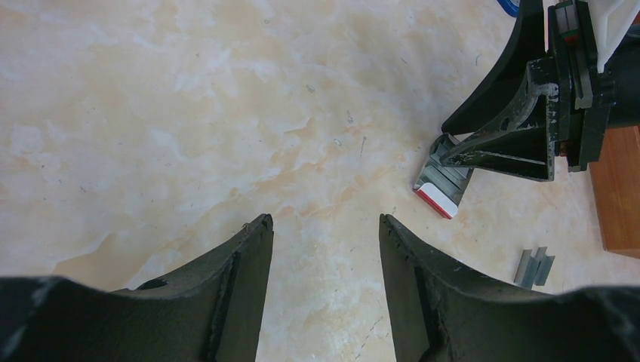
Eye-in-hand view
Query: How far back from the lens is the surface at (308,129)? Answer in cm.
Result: 24.2cm
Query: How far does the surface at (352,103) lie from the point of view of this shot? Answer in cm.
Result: 26.4cm
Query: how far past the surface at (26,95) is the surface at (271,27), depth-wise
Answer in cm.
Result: 7.5cm
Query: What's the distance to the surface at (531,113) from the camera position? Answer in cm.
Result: 18.6cm
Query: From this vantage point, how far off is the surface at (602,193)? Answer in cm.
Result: 36.2cm
